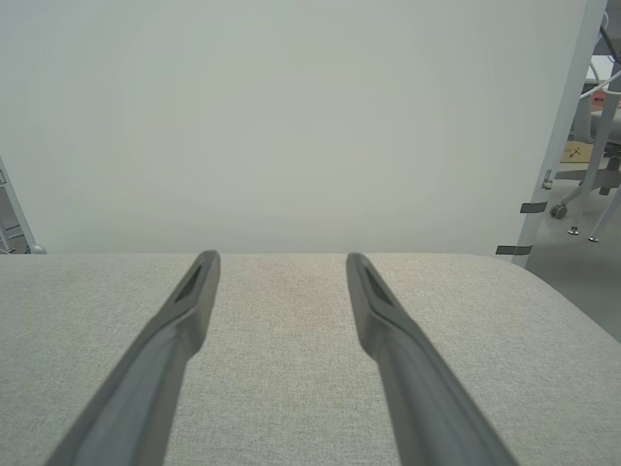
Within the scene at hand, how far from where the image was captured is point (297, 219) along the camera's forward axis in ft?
2.266

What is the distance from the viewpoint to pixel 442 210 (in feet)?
2.174

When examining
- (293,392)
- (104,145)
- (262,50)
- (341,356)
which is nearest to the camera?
(293,392)

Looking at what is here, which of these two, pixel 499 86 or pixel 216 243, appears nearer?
pixel 499 86

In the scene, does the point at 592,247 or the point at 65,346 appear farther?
the point at 592,247

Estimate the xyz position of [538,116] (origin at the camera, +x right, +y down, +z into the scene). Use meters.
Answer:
(0.386, -0.198, 0.575)

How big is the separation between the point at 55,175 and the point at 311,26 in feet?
2.162

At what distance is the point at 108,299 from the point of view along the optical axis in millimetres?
373

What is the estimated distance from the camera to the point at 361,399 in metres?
0.270

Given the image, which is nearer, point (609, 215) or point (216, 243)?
point (216, 243)

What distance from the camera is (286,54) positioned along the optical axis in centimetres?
54.5

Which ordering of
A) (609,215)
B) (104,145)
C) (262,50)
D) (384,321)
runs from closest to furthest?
(384,321)
(262,50)
(104,145)
(609,215)

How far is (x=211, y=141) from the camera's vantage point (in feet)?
2.045

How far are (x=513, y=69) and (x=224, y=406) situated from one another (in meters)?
0.640

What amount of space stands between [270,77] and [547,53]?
447 millimetres

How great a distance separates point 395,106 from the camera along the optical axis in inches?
22.72

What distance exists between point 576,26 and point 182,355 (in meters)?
0.709

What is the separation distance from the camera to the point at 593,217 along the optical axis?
5.068ft

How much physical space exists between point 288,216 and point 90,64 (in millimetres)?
498

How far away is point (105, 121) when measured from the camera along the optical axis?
2.015 ft

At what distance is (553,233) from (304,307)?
153.0 centimetres

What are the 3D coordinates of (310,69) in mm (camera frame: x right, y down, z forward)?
(-1, -286, 556)

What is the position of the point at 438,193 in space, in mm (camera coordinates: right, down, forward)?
(246, -76, 648)
